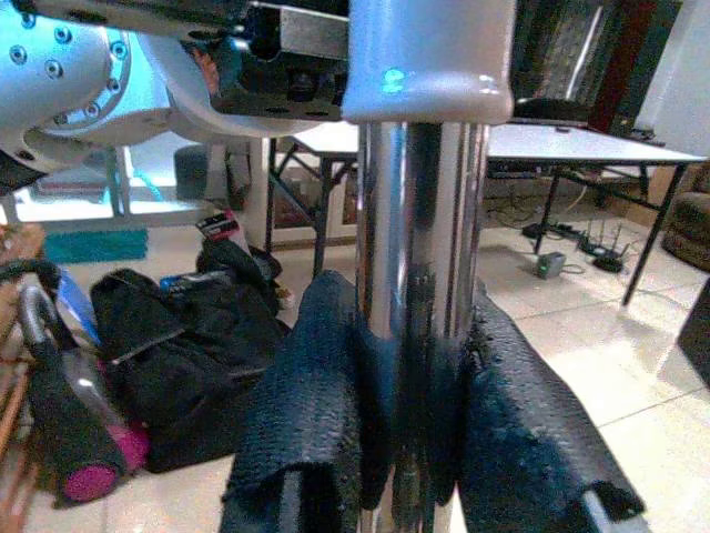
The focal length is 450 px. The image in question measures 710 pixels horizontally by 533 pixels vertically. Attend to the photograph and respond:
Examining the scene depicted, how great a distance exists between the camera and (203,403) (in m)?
0.987

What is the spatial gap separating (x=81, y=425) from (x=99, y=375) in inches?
3.88

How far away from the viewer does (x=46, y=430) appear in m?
0.878

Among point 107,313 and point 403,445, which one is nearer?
point 403,445

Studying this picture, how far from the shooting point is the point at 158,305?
101.9 cm

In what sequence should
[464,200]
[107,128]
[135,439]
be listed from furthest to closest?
[135,439] > [107,128] > [464,200]

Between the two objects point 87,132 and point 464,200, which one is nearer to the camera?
point 464,200

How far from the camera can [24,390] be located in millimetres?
905

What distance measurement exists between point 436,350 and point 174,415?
3.401 ft

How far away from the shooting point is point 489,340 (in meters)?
0.073

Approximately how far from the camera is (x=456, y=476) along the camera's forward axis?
72 millimetres

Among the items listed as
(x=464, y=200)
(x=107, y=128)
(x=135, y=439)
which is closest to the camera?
(x=464, y=200)

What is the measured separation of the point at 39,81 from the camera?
0.532 ft

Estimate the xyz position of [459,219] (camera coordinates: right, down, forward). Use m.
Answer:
(0.014, -0.007, 0.061)

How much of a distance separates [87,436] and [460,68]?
3.529 feet

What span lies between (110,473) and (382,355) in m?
1.091

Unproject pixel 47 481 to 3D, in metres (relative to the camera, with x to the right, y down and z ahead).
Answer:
(-0.678, 0.469, 1.002)

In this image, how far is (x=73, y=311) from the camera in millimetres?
997

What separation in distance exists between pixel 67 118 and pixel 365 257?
0.174 meters

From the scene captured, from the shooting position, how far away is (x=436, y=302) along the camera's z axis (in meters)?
0.063

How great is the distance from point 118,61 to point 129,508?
3.482 ft

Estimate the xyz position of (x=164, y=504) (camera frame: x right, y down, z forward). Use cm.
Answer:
(-41.0, 51.0, 97.6)
